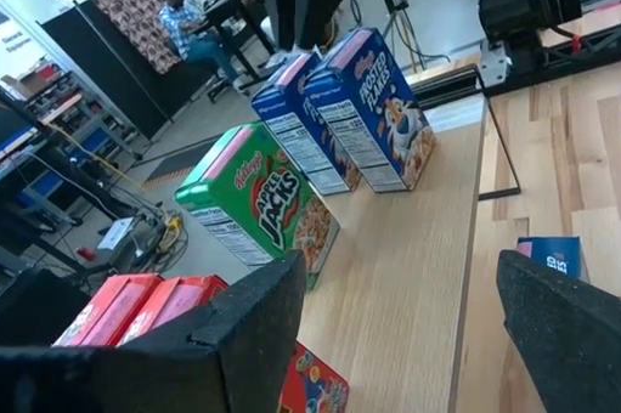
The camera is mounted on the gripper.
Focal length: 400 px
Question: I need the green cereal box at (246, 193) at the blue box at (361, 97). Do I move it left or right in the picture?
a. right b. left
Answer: a. right

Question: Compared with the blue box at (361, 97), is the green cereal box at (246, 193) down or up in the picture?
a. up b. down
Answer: b. down

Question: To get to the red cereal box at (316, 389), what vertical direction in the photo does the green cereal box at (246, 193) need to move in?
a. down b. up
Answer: a. down

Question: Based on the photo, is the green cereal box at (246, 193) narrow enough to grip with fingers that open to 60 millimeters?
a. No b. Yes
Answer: a. No

